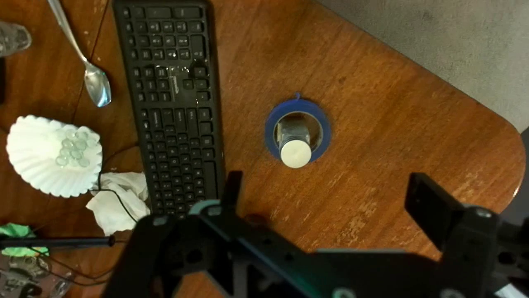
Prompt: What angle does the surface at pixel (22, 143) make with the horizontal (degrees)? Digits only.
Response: 51

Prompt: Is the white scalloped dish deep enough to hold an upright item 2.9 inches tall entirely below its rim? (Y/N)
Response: N

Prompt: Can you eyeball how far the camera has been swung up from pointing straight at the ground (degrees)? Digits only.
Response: 24

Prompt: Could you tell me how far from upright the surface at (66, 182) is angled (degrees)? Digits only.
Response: 22

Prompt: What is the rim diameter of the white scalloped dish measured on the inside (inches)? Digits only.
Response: 5.2

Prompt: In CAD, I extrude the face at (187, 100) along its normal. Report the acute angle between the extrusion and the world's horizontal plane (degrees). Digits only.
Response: 88

